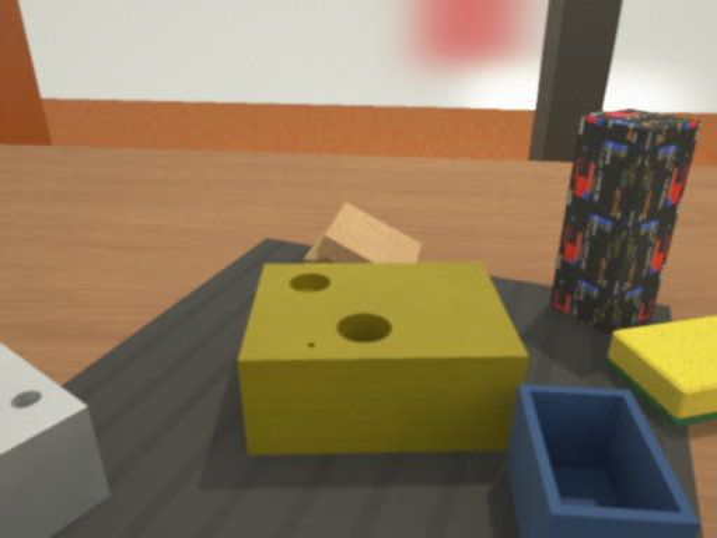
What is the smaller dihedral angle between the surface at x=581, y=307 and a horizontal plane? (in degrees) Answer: 90 deg
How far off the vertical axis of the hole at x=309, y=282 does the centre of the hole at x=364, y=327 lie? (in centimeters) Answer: 6.8 cm
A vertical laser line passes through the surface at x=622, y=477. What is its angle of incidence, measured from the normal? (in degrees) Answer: 90 deg
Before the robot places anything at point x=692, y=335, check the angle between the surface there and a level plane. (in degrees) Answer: 0 deg
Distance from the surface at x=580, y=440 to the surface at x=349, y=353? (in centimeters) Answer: 13.6 cm
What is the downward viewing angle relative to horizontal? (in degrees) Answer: 26 deg
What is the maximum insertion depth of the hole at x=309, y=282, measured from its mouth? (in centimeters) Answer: 1.1 cm
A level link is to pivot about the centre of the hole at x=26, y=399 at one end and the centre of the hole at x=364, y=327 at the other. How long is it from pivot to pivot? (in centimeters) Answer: 18.2 cm
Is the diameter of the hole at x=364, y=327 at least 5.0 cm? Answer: no
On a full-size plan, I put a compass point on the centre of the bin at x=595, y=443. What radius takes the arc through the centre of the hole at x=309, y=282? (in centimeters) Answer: 20.4 cm
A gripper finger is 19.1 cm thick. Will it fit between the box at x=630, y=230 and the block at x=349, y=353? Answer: no
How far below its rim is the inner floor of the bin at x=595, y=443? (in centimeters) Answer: 5.2 cm
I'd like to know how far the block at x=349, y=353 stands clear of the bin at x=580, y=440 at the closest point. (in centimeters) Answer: 1.1 cm
